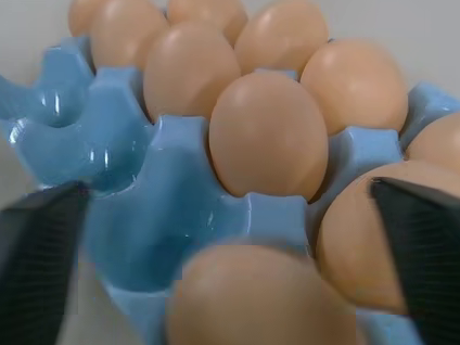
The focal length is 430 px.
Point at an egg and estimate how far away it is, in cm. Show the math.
Pixel: (266, 343)
Opposite edges: (166, 330), (359, 330)
Apparent size = 359 − 166 = 193 px
Real size ≈ 4.6 cm
Distance = focal length × real size / apparent size = 430 × 4.6 / 193 = 10.2 cm
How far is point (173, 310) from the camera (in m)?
0.107
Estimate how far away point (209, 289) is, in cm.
10.2
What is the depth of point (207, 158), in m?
0.154
